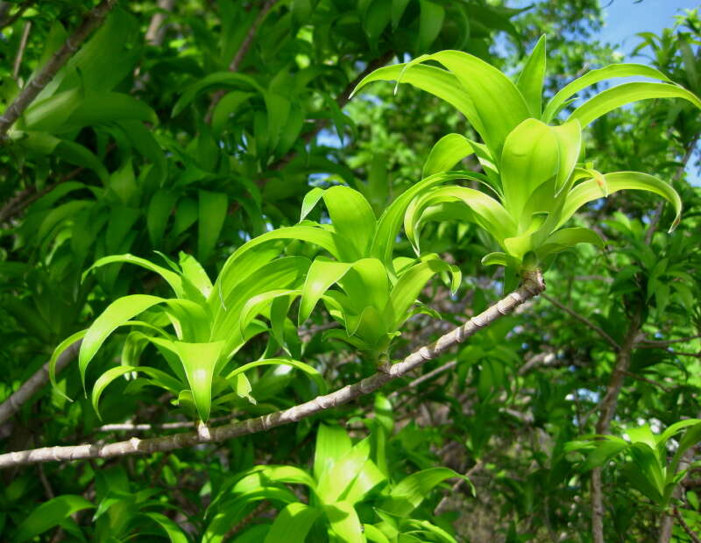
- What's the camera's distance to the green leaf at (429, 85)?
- about 89.2cm
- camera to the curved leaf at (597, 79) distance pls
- about 86.9cm
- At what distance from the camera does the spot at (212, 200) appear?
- about 134.8cm
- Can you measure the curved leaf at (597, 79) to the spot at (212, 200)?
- about 62.3cm
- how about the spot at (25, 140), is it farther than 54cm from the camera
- yes
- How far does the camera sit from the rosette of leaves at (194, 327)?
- about 104.4cm
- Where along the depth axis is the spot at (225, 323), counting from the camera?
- about 103.2cm
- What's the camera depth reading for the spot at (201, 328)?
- about 104.4cm
